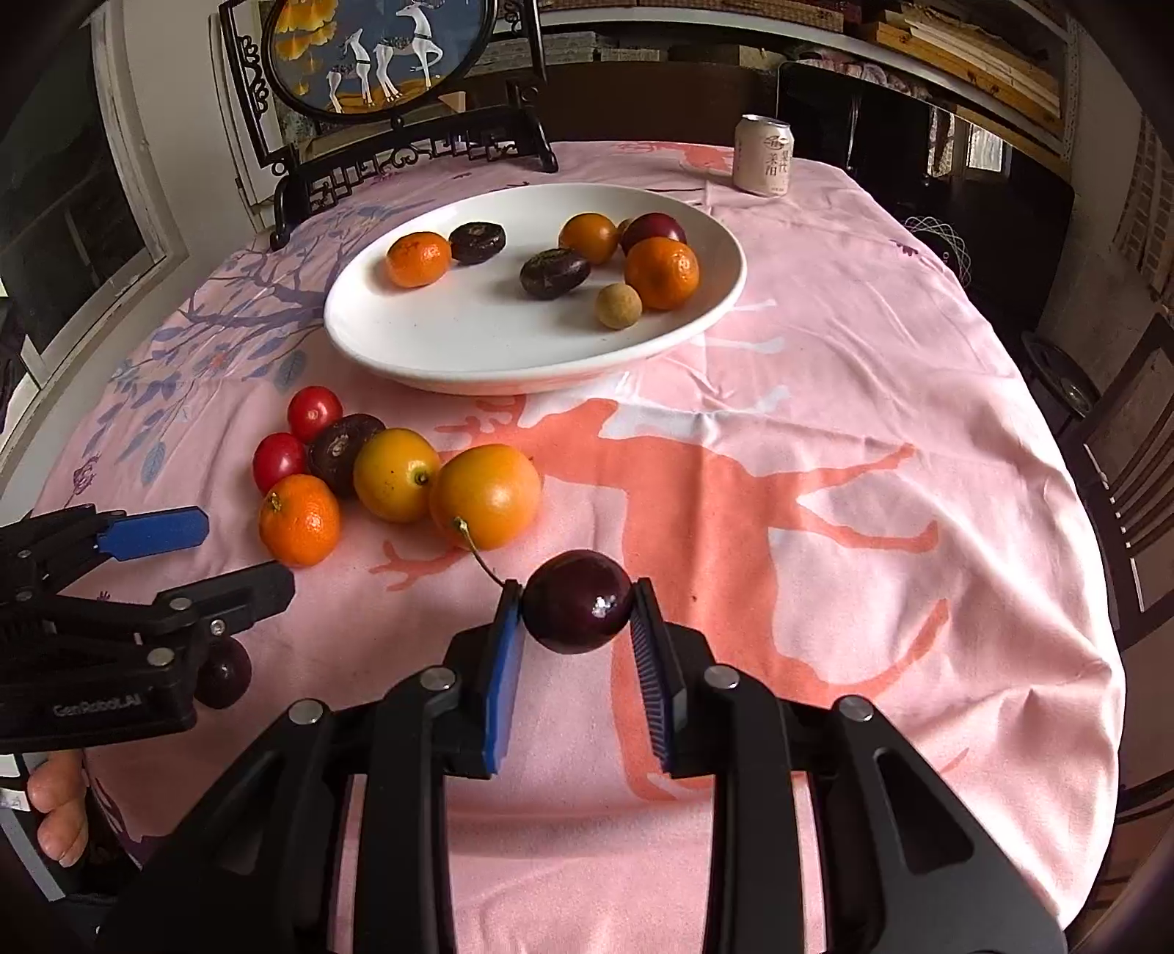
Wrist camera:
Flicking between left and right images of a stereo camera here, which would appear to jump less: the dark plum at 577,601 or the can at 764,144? the can
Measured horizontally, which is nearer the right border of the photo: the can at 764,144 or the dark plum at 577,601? the can
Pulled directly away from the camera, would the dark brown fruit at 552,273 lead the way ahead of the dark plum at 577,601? yes
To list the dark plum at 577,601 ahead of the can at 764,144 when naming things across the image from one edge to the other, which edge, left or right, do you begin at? left
